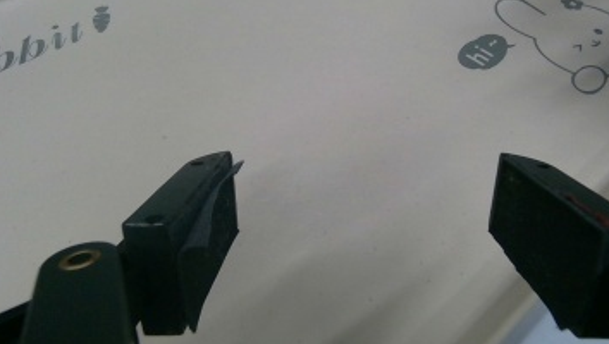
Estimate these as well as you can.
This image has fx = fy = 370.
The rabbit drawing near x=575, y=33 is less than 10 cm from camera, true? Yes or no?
No.
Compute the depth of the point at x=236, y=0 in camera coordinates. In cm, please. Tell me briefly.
The distance between the lens and the point at x=236, y=0 is 20.0 cm.
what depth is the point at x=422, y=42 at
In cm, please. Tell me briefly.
The distance between the lens and the point at x=422, y=42 is 18.3 cm.
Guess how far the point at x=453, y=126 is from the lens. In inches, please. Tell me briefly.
The point at x=453, y=126 lies at roughly 6.2 in from the camera.
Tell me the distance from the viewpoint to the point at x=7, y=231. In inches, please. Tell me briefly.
In this image, the depth of the point at x=7, y=231 is roughly 5.5 in.
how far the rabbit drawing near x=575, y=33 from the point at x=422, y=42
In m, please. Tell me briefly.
Between the rabbit drawing near x=575, y=33 and the point at x=422, y=42, the distance is 0.083 m.
